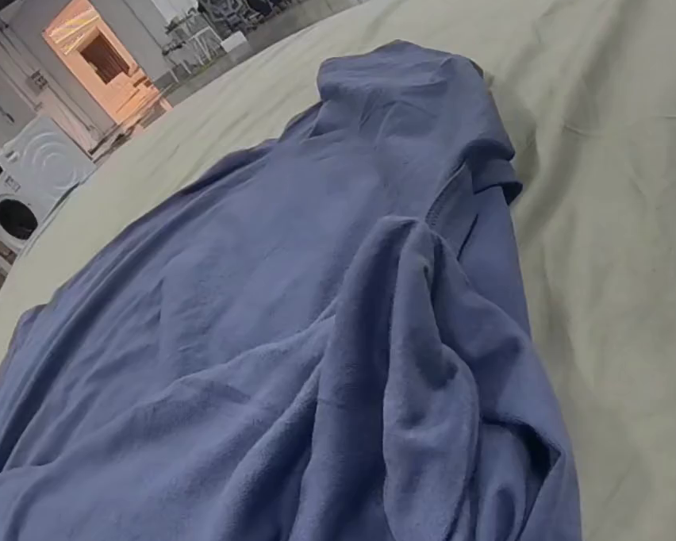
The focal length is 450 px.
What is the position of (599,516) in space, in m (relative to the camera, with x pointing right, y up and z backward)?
(0.066, -0.061, -0.089)

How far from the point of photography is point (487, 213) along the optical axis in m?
0.17

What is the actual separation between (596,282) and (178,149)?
59.7 cm

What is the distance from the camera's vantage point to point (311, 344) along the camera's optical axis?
0.543ft

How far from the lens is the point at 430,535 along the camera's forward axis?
8.8cm

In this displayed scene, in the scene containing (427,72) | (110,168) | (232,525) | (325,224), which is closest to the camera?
(232,525)

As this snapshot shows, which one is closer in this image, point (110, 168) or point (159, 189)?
point (159, 189)

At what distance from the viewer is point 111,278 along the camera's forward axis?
366mm

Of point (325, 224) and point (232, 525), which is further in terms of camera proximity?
point (325, 224)

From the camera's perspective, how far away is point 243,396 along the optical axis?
171mm

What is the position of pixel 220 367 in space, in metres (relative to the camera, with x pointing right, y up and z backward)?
(-0.051, -0.039, -0.187)

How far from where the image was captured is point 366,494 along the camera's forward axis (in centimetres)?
11.3

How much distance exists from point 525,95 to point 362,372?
217 mm

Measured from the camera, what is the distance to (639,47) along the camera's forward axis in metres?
0.25

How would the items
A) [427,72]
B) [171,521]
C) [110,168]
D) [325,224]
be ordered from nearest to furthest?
[171,521]
[325,224]
[427,72]
[110,168]

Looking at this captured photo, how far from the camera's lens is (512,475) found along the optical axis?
0.09m

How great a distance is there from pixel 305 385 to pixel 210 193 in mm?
262

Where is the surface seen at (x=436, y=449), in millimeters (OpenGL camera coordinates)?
(23, -42, -100)

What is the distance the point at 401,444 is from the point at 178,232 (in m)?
0.30

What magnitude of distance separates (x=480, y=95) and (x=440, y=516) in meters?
0.20

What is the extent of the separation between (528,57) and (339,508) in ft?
1.05

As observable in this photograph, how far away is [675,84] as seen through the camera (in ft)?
0.66

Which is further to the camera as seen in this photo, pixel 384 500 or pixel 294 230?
pixel 294 230
